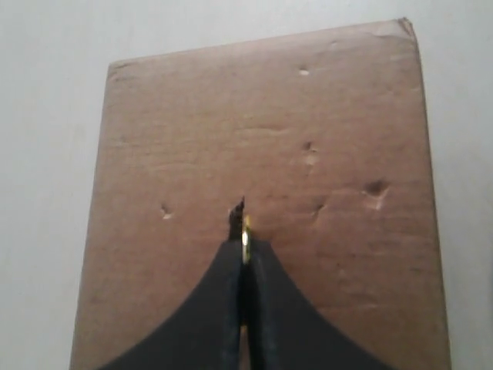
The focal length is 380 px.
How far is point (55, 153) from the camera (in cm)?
31.4
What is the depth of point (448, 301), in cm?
20.3
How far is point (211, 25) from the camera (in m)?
0.29
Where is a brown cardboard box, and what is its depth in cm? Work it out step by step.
Pixel: (305, 123)
Opposite edges: (93, 195), (432, 195)
Apparent size = 432 - 93 = 339 px
Real size ≈ 13.1 cm
Depth = focal length · real size / apparent size = 380 · 13.1 / 339 = 14.7 cm
